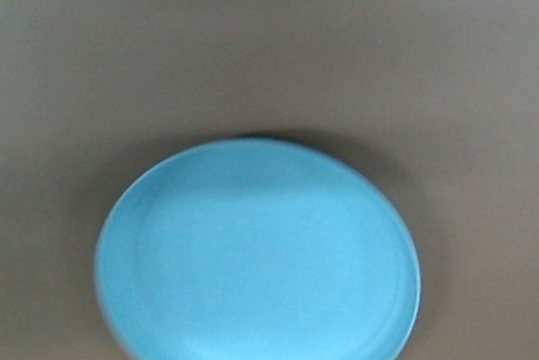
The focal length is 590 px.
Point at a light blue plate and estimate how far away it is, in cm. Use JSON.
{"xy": [259, 273], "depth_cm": 39.0}
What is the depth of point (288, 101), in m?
0.35
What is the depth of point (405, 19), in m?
0.33
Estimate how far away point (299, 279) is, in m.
0.39
